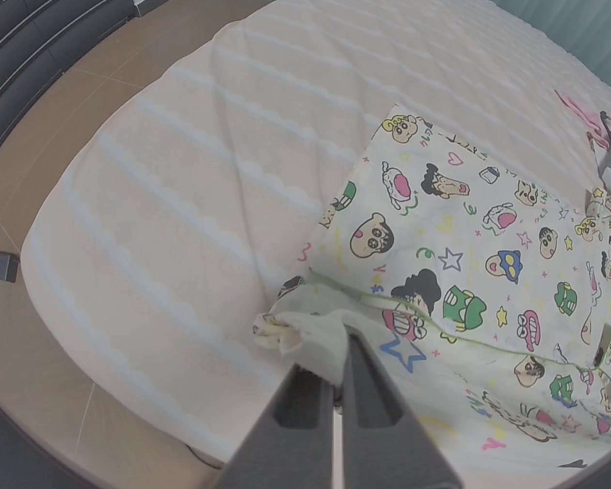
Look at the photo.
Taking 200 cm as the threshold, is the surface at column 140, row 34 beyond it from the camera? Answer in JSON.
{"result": false}

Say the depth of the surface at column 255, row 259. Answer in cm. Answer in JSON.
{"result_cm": 23.4}

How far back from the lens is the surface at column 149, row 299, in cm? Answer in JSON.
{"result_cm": 21.8}

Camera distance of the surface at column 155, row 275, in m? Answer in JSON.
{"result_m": 0.224}

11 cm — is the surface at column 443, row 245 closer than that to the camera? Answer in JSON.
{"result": false}

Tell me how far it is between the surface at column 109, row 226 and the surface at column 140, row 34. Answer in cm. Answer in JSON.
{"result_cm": 155.0}

